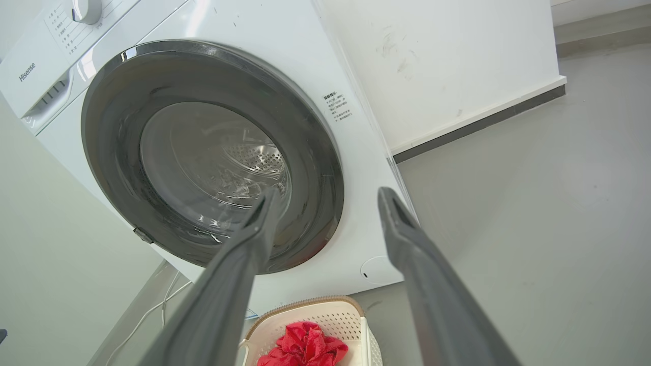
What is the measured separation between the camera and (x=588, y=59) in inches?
39.06

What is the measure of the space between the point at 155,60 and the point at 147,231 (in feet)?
1.248

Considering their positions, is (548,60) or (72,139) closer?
(72,139)

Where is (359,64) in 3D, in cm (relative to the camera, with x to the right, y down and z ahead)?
(13.4, -42.9, 91.2)

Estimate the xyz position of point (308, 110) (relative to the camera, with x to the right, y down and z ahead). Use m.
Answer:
(-0.021, -0.104, 0.365)

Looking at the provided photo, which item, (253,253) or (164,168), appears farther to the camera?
(164,168)

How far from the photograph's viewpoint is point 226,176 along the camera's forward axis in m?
0.551

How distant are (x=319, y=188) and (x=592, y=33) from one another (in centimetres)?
152.6

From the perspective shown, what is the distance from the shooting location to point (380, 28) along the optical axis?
2.782 feet

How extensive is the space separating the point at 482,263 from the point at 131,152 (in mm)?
806

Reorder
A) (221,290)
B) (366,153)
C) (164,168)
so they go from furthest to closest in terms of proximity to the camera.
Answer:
(164,168) > (366,153) > (221,290)

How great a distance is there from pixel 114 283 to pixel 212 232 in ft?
3.141

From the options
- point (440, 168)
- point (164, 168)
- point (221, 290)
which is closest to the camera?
point (221, 290)

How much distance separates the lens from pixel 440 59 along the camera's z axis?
0.882 meters

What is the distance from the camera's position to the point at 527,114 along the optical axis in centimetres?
93.5

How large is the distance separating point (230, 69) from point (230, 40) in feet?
0.208

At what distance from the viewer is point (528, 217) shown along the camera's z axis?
24.76 inches

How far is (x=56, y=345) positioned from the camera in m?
0.889

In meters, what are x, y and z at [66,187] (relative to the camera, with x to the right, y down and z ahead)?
(-1.115, 0.025, 1.050)

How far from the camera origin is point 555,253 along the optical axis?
0.531 m

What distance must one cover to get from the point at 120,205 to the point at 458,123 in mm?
1104

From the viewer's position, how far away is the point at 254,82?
0.344m

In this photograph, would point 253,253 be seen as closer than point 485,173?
Yes
